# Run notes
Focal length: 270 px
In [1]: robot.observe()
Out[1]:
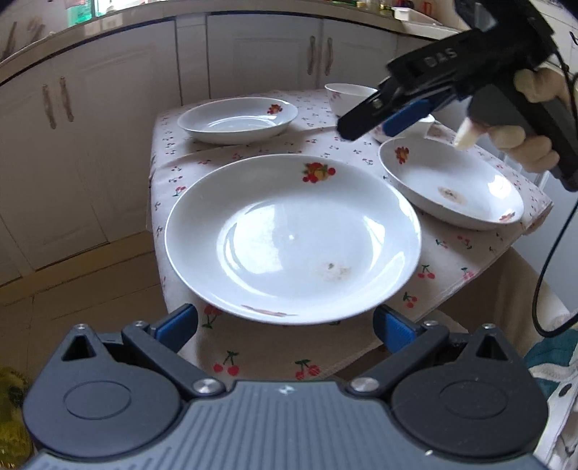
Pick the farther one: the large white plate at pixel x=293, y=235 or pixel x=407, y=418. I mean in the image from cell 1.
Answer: The large white plate at pixel x=293, y=235
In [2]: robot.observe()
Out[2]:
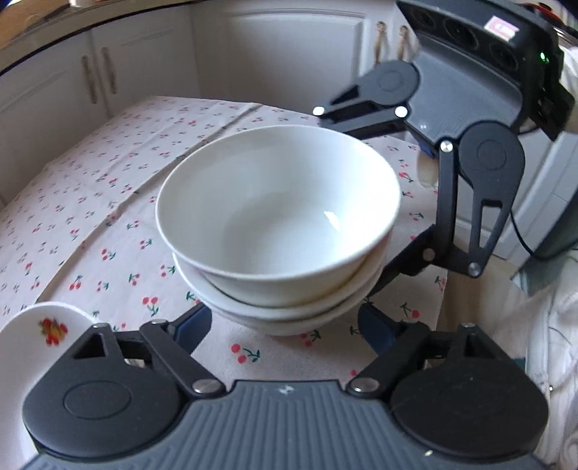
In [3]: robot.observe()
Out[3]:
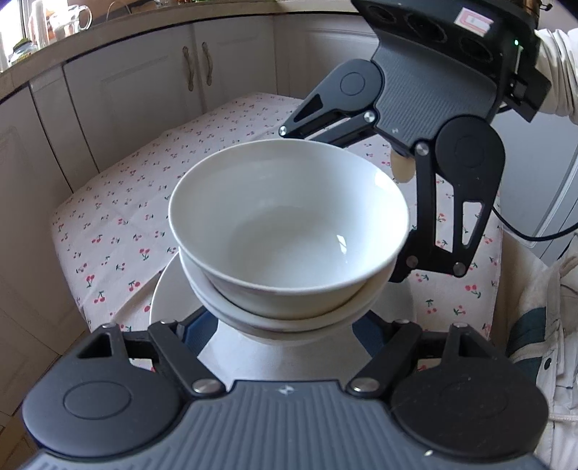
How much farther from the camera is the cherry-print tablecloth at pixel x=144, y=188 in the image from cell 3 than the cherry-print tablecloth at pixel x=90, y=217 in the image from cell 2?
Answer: 4.3 inches
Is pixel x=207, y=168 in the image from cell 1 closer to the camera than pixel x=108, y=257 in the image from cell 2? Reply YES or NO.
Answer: NO
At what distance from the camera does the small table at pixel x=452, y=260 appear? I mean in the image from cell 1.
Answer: 7.5 inches
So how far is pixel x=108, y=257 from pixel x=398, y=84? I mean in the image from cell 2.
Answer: 10.5 inches
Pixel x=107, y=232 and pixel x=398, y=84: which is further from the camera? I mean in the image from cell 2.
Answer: Pixel x=107, y=232
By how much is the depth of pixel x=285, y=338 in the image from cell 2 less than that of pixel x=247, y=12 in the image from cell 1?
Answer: 15.6 inches
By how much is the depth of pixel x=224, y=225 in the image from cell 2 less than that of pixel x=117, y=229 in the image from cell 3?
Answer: 5.8 inches
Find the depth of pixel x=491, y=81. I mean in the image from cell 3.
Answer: 3.6 inches
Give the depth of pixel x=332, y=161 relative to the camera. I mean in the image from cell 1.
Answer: 9.6 inches
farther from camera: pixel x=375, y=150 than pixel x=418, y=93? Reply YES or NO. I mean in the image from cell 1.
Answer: YES
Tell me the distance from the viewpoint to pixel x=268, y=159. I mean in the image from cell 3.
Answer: 6.0 inches
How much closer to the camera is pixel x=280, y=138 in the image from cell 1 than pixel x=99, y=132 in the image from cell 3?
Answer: 5.4 inches
